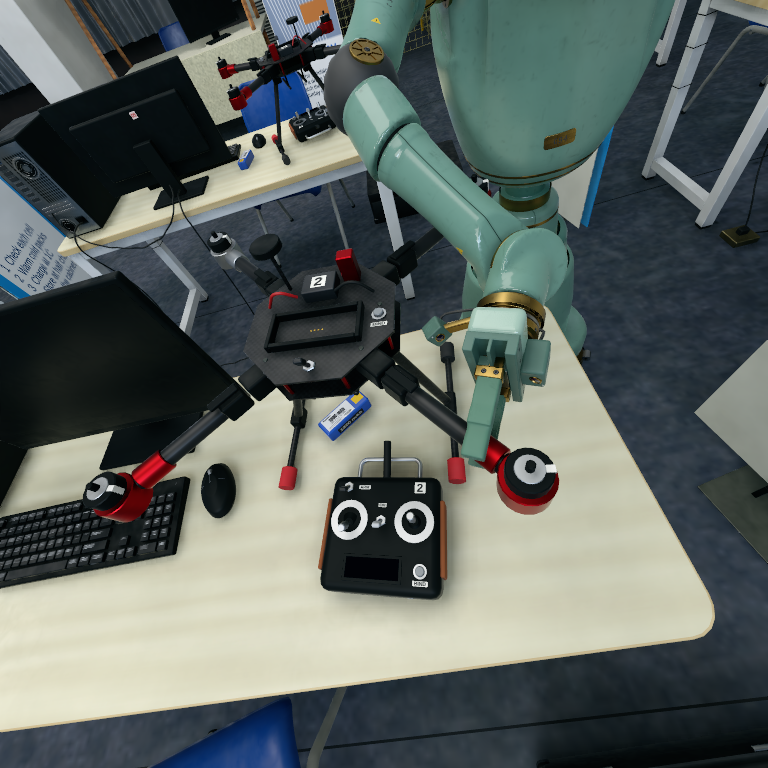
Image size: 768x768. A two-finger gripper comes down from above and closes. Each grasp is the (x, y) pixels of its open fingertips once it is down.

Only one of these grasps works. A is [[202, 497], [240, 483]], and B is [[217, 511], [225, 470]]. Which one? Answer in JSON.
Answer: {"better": "A", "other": "too_narrow"}

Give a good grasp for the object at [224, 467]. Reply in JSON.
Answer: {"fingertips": [[199, 501], [243, 488]]}

